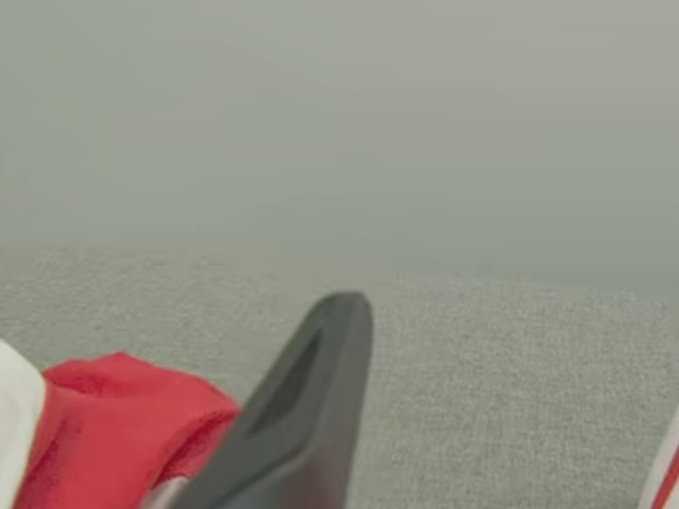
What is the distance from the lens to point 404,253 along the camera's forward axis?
723mm

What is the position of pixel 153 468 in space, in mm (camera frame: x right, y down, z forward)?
(-48, 58, 249)

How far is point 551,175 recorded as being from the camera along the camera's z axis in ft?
2.141

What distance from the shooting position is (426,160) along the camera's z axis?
2.232ft

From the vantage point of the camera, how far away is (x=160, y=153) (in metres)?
0.749

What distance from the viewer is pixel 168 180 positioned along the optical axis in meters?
0.759

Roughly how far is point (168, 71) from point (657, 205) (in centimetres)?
39.6

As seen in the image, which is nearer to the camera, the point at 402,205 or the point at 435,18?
the point at 435,18

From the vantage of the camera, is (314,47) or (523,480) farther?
(314,47)

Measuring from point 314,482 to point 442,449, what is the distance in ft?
0.683

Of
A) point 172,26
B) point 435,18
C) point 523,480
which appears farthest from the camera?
point 172,26

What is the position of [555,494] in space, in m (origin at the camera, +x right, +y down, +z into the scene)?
(0.067, 0.076, 0.258)

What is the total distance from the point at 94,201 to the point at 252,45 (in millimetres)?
209

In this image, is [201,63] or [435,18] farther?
[201,63]

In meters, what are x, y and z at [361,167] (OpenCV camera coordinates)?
(0.020, -0.070, 0.701)

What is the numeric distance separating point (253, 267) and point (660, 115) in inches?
13.50

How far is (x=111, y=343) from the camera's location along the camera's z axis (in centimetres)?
36.8

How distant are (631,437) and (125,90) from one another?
55.7 cm

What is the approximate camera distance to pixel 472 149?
0.664m

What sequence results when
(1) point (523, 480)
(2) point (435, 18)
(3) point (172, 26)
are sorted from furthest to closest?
(3) point (172, 26), (2) point (435, 18), (1) point (523, 480)

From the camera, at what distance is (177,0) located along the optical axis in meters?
0.683

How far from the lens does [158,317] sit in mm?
387

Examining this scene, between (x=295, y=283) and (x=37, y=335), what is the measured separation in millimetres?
107
